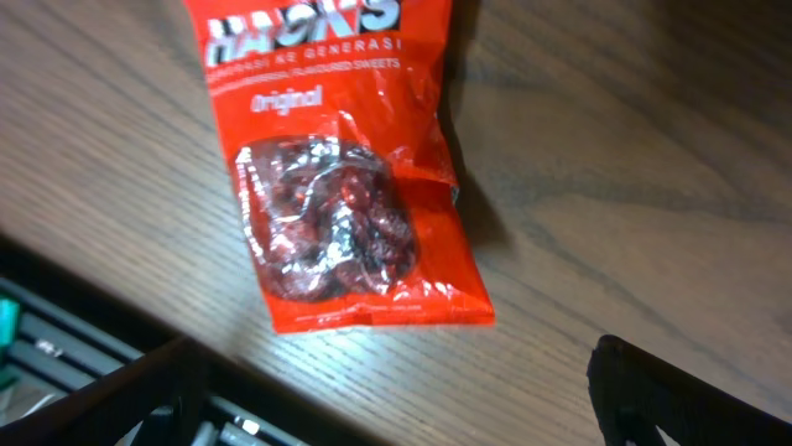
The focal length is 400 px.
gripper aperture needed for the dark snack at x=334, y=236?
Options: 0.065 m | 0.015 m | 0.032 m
0.065 m
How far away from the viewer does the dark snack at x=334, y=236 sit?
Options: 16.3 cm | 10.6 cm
16.3 cm
